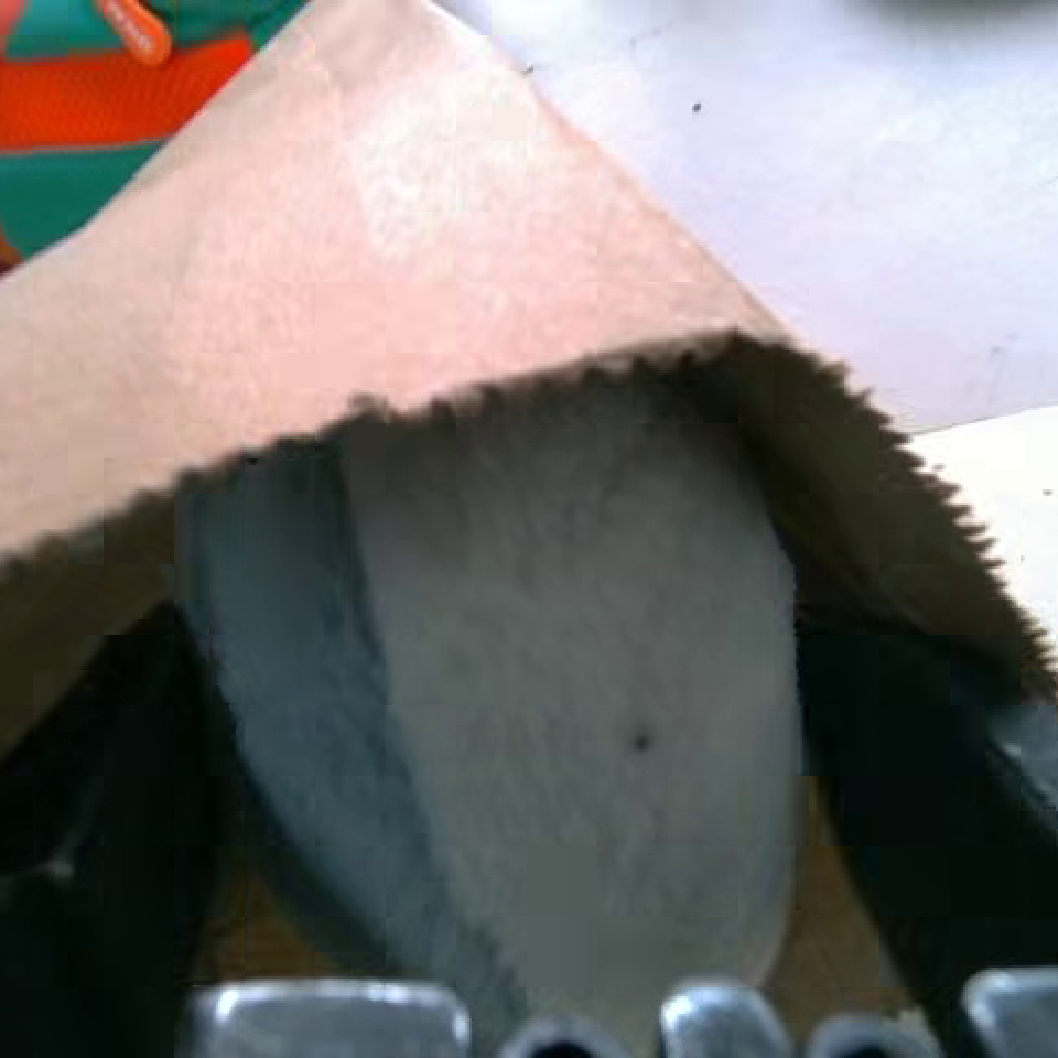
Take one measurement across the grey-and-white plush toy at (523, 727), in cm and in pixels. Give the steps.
Physical size ≈ 5.0 cm
Endpoints: (270, 816), (792, 634)
Size in the image = √((792 − 270)² + (816 − 634)²) = 553 px
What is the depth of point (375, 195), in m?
0.078
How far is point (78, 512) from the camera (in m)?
0.060
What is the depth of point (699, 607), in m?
0.073
